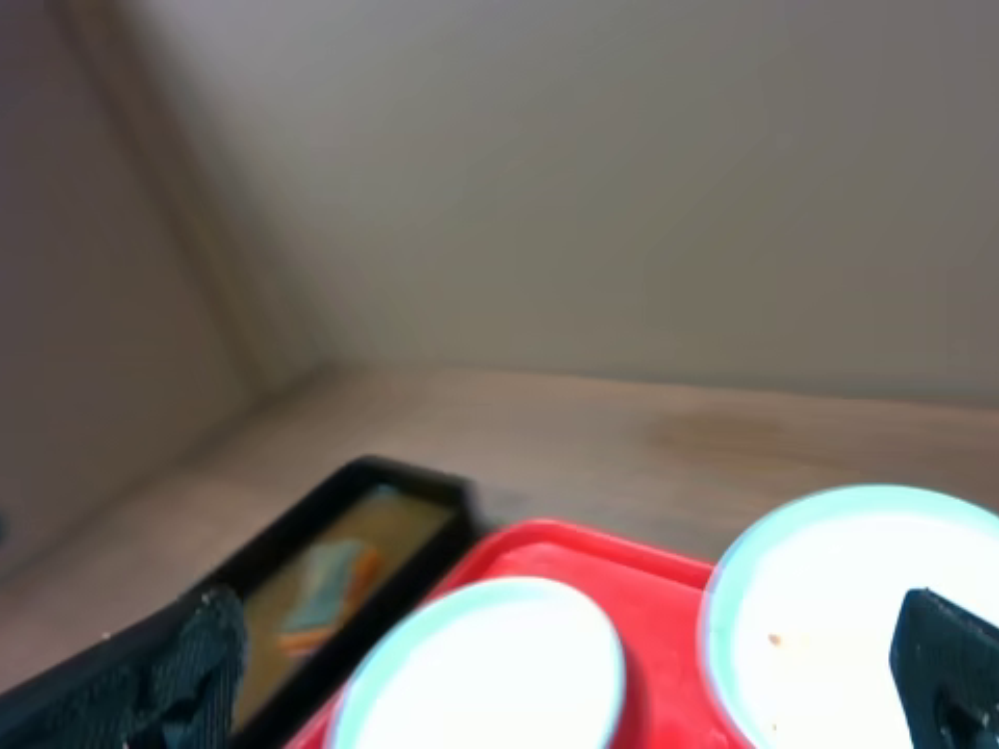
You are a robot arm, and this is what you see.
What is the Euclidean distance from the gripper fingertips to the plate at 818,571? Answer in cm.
36.3
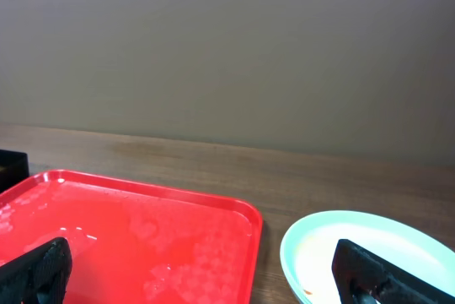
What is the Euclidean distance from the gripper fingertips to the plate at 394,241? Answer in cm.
35.4
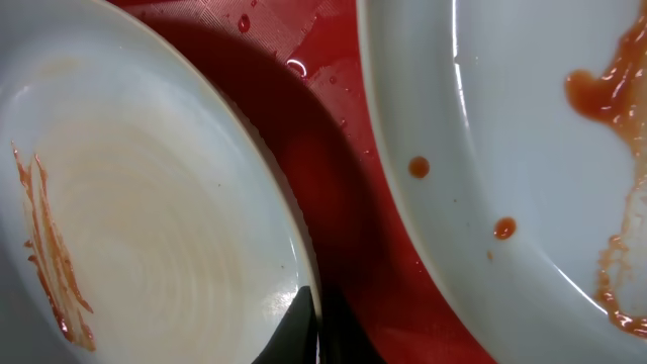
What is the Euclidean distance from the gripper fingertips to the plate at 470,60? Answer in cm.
7.3
